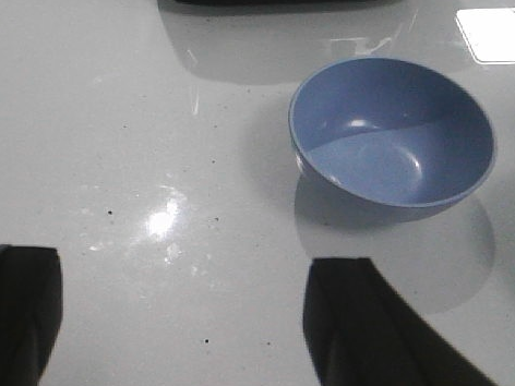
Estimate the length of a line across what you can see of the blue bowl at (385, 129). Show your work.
Actual size ≈ 13.3 cm
Edges: (299, 87), (483, 180)
Apparent size = √((483 − 299)² + (180 − 87)²) = 206 px
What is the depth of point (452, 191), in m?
0.357
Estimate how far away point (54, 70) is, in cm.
48.1
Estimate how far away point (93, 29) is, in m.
0.514
